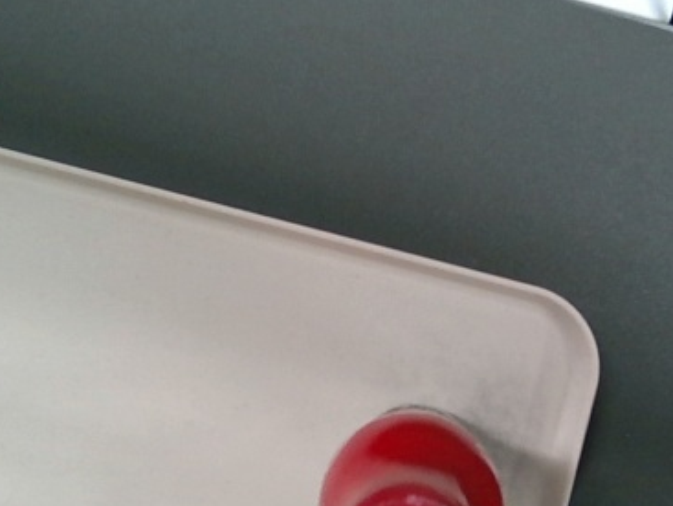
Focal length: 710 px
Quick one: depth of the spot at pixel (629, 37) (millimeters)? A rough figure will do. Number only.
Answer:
318
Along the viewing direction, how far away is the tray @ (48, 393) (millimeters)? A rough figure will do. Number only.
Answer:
317
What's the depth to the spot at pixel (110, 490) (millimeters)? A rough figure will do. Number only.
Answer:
307
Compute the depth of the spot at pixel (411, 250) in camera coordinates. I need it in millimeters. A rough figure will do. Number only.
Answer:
312
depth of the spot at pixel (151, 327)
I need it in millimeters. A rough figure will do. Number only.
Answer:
318
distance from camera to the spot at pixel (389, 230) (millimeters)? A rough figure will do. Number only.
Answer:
314
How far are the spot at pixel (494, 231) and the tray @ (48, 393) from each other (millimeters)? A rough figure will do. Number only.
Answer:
206
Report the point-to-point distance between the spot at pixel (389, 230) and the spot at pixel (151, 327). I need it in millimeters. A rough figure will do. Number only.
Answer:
112
